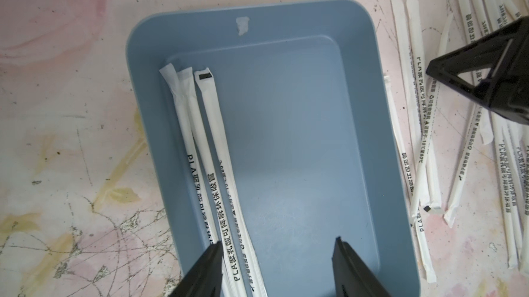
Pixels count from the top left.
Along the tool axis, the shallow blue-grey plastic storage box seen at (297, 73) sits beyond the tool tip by 0.135 meters.
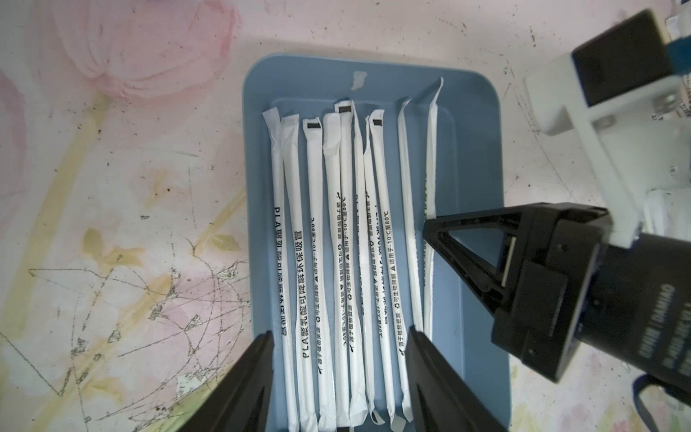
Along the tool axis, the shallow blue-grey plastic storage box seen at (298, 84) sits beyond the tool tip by 0.131 meters.
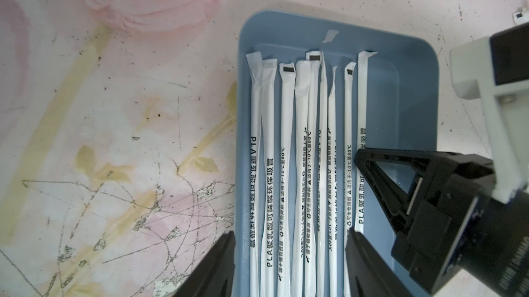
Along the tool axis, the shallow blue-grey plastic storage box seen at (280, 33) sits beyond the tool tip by 0.128 meters.
